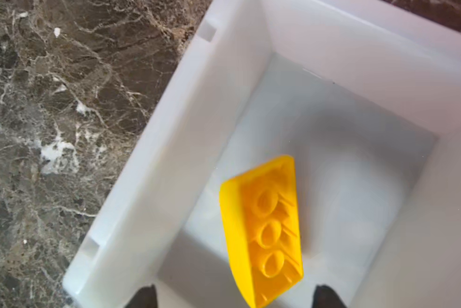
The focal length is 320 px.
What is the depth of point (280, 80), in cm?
18.8
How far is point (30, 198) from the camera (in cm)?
22.2
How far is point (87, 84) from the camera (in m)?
0.224
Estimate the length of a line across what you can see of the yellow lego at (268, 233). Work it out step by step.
True size ≈ 3.6 cm
Opposite edges: (225, 237), (299, 231)
Size in the image = √((299 - 225)² + (237 - 231)²) = 74 px
